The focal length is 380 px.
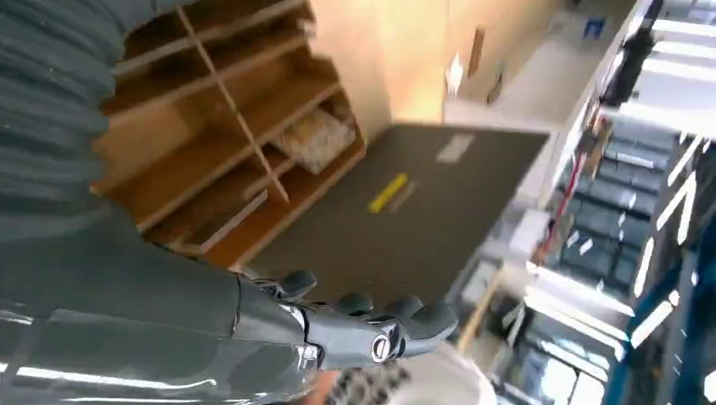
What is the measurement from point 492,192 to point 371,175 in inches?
6.82

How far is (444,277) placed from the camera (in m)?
0.35

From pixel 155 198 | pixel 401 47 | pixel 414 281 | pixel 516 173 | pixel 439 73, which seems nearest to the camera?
pixel 155 198

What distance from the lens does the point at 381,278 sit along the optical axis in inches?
14.71

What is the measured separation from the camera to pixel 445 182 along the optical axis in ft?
1.55

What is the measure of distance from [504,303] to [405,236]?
291.0cm

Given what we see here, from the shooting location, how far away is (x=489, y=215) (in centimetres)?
40.1

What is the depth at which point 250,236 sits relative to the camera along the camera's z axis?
279 mm

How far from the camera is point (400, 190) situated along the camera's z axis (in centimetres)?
48.6

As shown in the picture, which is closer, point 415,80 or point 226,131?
point 226,131

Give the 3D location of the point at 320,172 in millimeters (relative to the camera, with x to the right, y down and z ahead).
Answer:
(-32, -26, 324)

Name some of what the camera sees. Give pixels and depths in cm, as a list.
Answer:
- card [318,139]: 31.4 cm

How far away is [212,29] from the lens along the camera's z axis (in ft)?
0.83

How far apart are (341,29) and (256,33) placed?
17.8cm

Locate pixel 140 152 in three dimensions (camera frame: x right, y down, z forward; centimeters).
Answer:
(-15.5, -3.5, 26.7)

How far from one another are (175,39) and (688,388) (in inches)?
170.57

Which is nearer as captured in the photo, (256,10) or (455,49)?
(256,10)

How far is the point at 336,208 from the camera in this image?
1.620 feet
